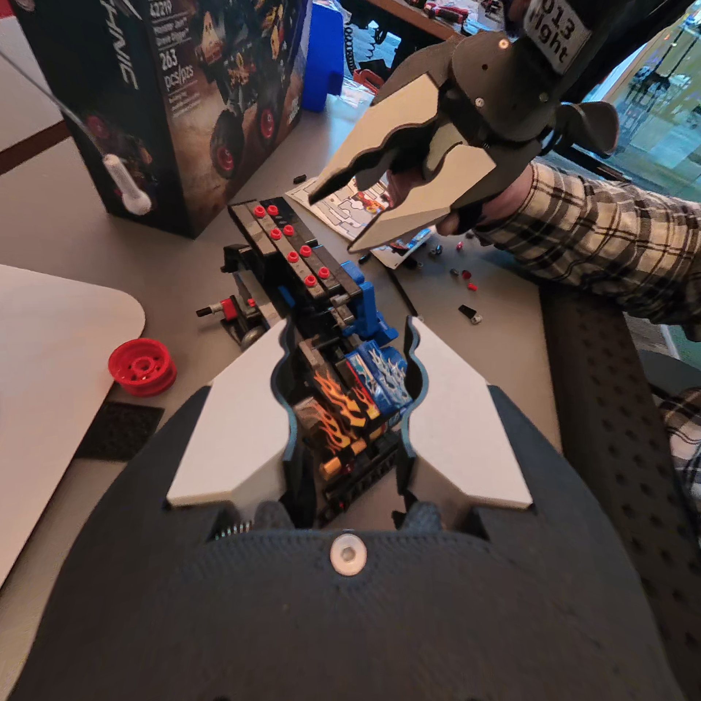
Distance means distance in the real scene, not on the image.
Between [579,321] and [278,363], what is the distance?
13.01 inches

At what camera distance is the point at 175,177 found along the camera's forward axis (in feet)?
0.673

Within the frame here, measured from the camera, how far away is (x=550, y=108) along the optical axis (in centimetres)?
17.9

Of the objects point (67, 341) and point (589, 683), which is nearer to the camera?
point (589, 683)

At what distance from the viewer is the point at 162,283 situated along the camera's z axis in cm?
22.3

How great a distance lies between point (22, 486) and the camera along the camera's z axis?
0.145 meters

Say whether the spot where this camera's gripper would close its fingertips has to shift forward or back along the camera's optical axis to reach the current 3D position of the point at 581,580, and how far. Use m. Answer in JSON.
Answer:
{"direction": "back", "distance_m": 0.102}

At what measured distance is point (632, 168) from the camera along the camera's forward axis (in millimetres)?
3086

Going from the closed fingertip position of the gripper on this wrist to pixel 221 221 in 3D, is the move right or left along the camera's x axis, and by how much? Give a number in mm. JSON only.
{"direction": "left", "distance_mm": 118}

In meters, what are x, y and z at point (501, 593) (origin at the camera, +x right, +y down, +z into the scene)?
(0.023, 0.037, 0.045)

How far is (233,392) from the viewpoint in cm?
8.9

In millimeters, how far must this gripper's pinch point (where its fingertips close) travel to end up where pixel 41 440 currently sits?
176

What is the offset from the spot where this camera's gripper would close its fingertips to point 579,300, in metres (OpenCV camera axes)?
(0.248, -0.039, 0.167)

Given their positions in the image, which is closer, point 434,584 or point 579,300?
point 434,584

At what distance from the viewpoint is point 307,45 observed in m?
0.322

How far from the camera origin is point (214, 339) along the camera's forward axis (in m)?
0.212

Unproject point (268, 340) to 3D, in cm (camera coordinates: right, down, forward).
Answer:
(-3.2, -0.4, 11.3)

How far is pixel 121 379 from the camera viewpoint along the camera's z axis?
0.167 m

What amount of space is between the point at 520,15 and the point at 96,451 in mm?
1920

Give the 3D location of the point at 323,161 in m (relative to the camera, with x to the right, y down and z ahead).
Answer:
(-0.033, -0.230, 0.359)

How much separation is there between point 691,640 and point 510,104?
0.340 meters

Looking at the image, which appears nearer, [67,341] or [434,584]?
[434,584]

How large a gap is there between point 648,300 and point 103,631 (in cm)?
45.7

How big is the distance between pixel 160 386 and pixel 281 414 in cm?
14.0

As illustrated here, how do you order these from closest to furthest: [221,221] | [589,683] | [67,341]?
1. [589,683]
2. [67,341]
3. [221,221]

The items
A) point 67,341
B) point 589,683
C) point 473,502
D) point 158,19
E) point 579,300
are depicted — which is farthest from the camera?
point 579,300

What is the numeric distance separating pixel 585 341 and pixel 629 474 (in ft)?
0.403
